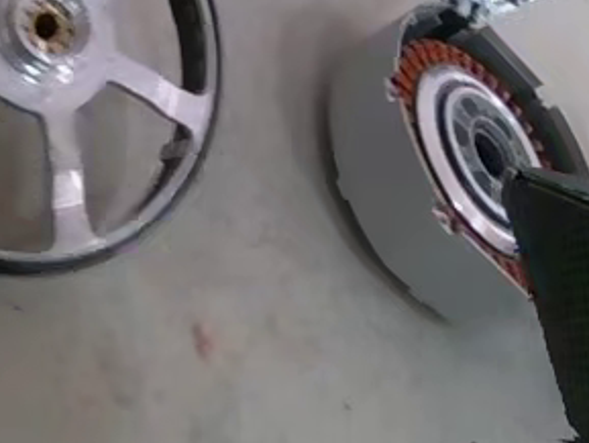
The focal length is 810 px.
(1) checking depth order, point column 506, row 145 or point column 202, row 90 nearer the camera?
Solution: point column 202, row 90
(2) Find the depth of point column 437, row 88. (Unit: centimetres)
Solution: 23.0
(3) Of point column 245, row 282 and point column 382, row 329, which is a longer way from the camera?
Solution: point column 382, row 329
